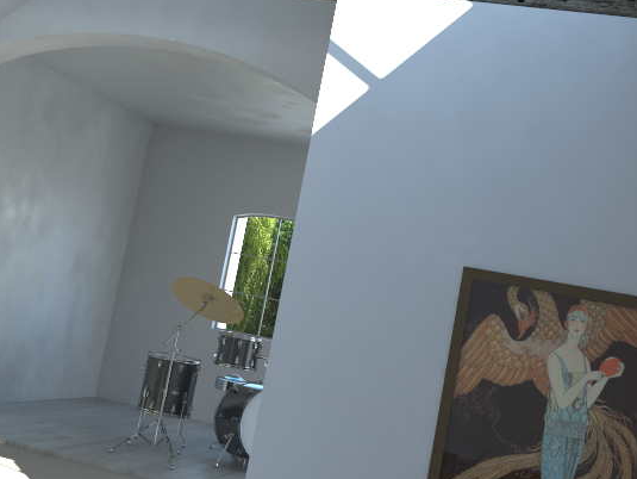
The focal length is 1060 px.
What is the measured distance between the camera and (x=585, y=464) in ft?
12.1

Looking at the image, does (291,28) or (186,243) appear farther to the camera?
(186,243)

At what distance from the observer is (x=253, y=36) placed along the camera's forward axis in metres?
5.57

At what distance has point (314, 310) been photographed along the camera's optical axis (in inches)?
158

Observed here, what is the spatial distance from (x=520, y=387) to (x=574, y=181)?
763mm

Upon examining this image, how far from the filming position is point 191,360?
856cm

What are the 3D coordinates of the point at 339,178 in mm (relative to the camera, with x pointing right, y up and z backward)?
(82, 236, -4039)

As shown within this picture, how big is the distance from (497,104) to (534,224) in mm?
471

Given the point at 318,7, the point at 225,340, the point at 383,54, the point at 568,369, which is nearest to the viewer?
the point at 568,369

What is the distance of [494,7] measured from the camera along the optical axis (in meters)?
3.96

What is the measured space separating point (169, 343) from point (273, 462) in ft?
23.5

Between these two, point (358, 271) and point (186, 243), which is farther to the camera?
point (186, 243)

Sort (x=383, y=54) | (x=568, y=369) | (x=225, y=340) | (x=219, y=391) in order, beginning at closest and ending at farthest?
(x=568, y=369) < (x=383, y=54) < (x=225, y=340) < (x=219, y=391)

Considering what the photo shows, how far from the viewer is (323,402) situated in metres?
3.96

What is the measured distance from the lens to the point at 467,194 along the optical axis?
154 inches

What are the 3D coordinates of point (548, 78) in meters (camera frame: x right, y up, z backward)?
(0.85, 0.60, -3.88)

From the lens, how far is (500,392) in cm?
380

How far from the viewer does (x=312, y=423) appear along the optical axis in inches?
156

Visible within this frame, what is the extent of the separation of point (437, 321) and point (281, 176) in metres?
7.13

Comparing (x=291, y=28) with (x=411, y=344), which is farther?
(x=291, y=28)

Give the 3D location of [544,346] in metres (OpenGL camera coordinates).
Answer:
(0.80, -0.38, -3.77)

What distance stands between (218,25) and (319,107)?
1752 mm

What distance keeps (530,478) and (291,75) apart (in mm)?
2591
